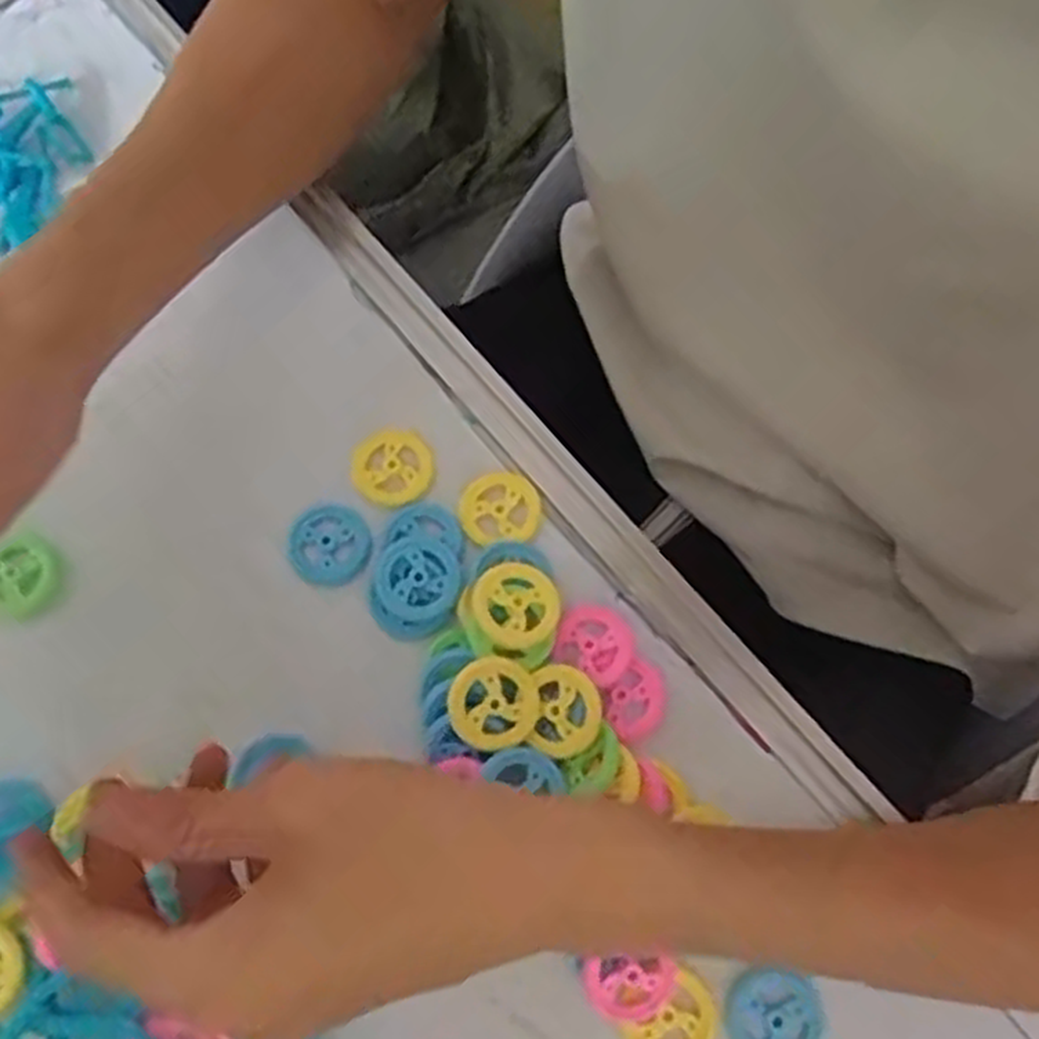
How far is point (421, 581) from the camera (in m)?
0.32
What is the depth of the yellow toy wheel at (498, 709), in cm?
30.4
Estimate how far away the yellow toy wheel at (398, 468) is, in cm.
34.4
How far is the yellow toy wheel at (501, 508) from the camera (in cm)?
34.0
